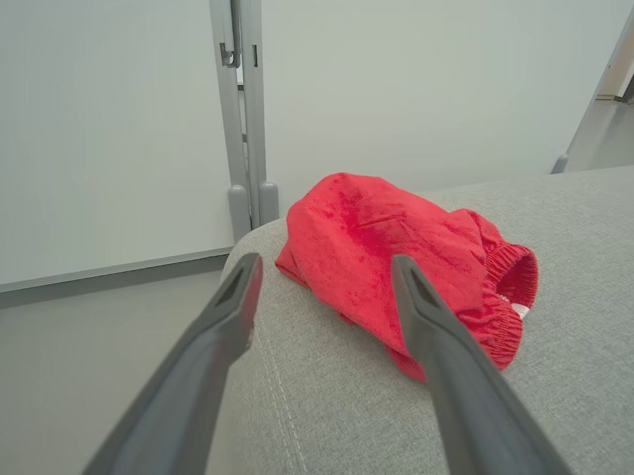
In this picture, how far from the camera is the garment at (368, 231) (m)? 0.258 metres.
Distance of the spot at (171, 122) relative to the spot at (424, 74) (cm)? 52.0 centimetres.
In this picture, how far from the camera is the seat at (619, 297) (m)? 0.266 metres.
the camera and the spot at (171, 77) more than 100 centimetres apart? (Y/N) N.
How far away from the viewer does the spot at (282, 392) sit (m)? 0.231 metres.
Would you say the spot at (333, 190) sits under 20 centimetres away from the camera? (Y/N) N.
